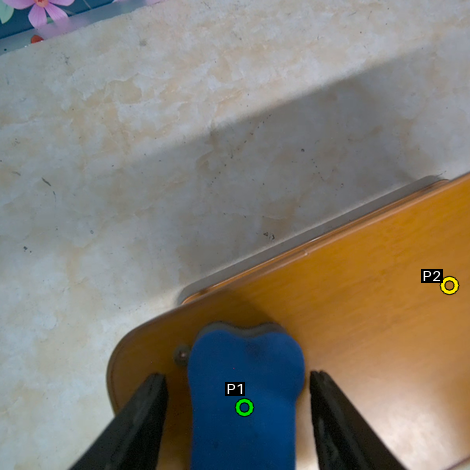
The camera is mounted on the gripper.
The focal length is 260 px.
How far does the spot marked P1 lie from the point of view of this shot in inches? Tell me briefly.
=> About 3.2 inches from the camera.
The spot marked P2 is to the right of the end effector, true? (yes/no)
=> Yes
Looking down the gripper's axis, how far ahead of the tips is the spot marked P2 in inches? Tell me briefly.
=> Estimated 1.0 inches.
